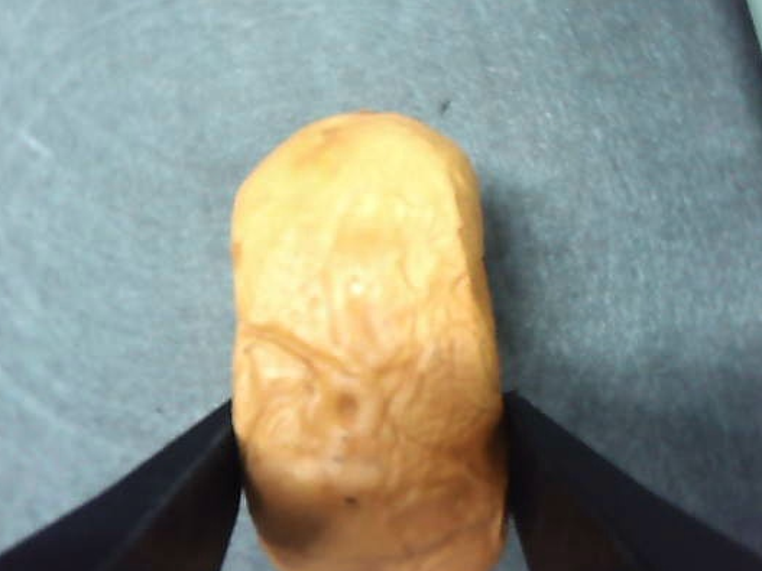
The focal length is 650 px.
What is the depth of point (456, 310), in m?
0.101
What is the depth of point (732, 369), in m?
0.149
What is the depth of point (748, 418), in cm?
14.7
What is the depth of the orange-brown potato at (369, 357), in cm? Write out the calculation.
Physical span: about 4.3 cm
Edges: (233, 364), (497, 351)
Apparent span = sqrt((497 - 233)^2 + (364 - 351)^2) = 264 px
Depth = focal length * physical span / apparent span = 650 * 4.3 / 264 = 10.6 cm
